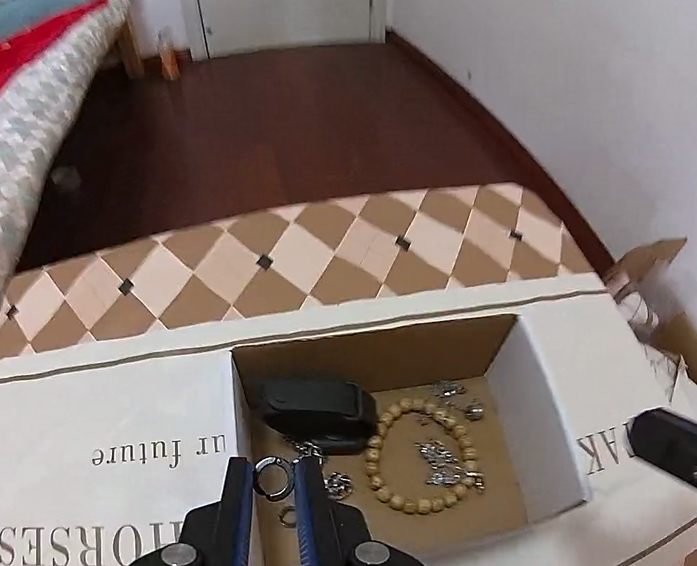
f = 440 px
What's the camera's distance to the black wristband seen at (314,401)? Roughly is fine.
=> 9 in
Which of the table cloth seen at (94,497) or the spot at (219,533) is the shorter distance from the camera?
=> the spot at (219,533)
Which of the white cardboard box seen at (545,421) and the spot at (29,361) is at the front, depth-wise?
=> the white cardboard box seen at (545,421)
